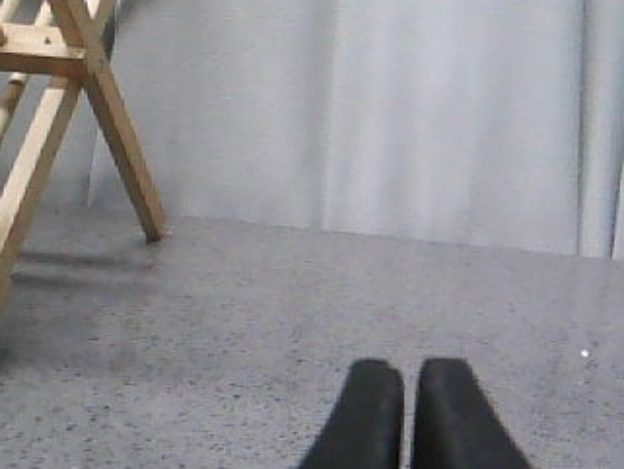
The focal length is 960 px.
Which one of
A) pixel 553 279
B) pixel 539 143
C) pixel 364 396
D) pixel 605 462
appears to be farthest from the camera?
pixel 539 143

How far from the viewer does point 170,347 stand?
0.502 metres

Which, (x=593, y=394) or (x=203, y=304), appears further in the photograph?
(x=203, y=304)

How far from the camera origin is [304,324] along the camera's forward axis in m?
0.542

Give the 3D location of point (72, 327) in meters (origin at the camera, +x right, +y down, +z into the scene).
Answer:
(-0.123, 0.047, 0.522)

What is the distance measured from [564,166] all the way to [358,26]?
0.186 meters

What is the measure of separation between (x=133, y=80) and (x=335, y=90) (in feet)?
0.490

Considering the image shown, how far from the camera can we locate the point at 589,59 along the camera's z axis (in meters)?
0.687

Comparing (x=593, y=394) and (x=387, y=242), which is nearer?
(x=593, y=394)

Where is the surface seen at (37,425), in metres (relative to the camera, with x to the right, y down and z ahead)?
(-0.111, 0.077, 0.416)

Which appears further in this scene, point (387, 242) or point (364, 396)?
point (387, 242)

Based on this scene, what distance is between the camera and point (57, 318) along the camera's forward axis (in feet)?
1.748

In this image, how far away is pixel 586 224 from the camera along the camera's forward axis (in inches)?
28.07

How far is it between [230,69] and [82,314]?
24.7cm

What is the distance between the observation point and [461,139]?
0.706 meters

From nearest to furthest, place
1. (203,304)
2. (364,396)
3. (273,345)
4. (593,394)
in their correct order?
(364,396)
(593,394)
(273,345)
(203,304)

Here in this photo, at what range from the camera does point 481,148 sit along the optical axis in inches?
27.76

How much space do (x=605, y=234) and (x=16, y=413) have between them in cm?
45.0

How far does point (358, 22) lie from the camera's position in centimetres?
69.9

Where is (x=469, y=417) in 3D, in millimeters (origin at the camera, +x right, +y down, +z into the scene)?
(16, 18, 98)

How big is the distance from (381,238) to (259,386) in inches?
11.11

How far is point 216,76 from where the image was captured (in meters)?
0.717

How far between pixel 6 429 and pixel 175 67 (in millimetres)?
366
